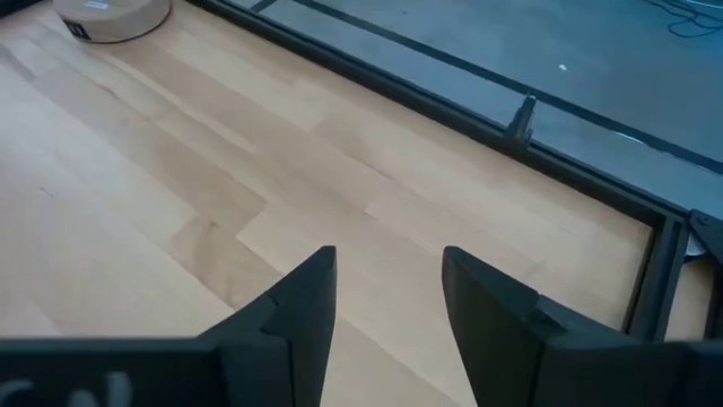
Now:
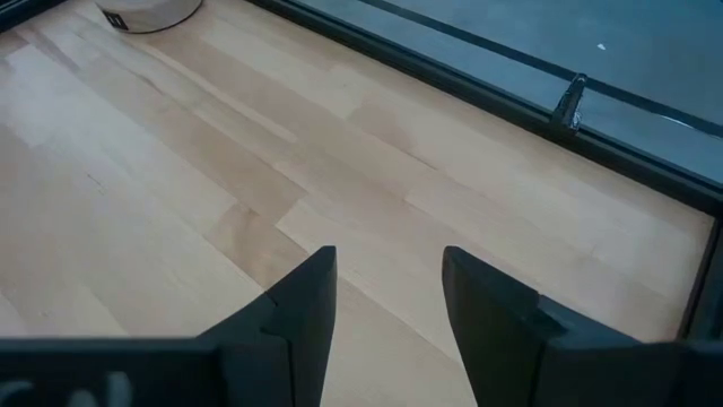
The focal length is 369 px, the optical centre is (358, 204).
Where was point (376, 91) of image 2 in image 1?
[340, 105]
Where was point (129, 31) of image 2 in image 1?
[91, 40]
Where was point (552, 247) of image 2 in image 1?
[505, 255]
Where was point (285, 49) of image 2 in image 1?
[251, 62]
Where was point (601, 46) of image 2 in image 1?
[562, 67]
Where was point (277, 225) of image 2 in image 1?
[237, 236]
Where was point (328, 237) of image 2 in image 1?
[289, 248]
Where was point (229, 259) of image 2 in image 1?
[188, 271]
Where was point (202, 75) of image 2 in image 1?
[166, 86]
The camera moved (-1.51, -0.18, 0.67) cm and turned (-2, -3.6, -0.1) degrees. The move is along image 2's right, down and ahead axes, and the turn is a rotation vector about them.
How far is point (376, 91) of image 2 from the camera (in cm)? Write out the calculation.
In image 1: (340, 105)
Lens distortion: small
Without the rotation = (340, 105) rotated by (2, 3.6, 0.1) degrees = (363, 91)
Shift in x = 363 - 376 = -13 px
Pixels from centre = 363 - 358 = 5 px
Depth = (focal length · move right - pixels from centre · move ahead) / shift = (369 · (-1.51) - 5 · 0.67) / (-13) = (-557.19 - 3.35) / (-13) = -560.54 / (-13) = 43.1 cm
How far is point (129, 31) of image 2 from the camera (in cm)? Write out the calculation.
In image 1: (91, 40)
Lens distortion: small
Without the rotation = (91, 40) rotated by (2, 3.6, 0.1) degrees = (121, 31)
Shift in x = 121 - 129 = -8 px, too small to triangulate
Estimated depth ≈ 49.8 cm
